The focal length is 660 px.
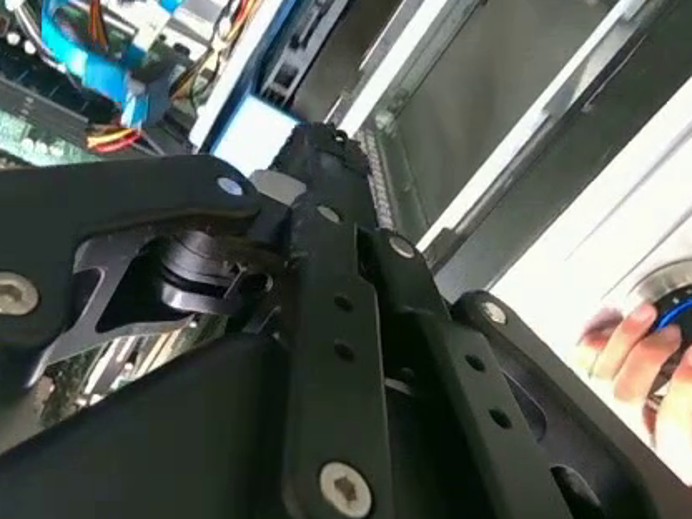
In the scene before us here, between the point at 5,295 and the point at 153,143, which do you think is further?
the point at 153,143

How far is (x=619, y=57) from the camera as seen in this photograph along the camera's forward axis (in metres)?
0.175

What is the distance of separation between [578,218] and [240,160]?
272 millimetres

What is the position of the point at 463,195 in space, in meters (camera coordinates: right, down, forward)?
(0.035, -0.020, 0.203)

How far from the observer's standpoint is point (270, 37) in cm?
19.4

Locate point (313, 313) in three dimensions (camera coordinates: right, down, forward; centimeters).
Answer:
(-0.4, 0.7, 8.7)

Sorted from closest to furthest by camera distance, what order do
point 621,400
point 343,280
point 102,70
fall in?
point 343,280
point 102,70
point 621,400

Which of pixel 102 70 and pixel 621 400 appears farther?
pixel 621 400

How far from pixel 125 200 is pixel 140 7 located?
207 millimetres

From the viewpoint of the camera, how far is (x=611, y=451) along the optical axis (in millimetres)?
101

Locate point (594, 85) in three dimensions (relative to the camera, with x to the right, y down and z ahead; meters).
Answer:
(0.066, -0.047, 0.180)

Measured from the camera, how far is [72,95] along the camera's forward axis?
0.315 metres

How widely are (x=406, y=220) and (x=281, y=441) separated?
0.222 meters

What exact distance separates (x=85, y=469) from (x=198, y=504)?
11 mm

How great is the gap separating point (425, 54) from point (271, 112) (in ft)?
0.563

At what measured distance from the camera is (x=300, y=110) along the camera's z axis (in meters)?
0.199

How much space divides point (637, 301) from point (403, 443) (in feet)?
1.305

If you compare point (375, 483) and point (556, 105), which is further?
point (556, 105)

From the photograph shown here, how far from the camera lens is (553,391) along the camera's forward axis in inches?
4.33

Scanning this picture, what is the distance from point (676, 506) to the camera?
9.6cm

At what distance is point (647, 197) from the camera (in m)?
0.407

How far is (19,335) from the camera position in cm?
6.5

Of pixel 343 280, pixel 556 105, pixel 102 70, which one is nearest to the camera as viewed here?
pixel 343 280
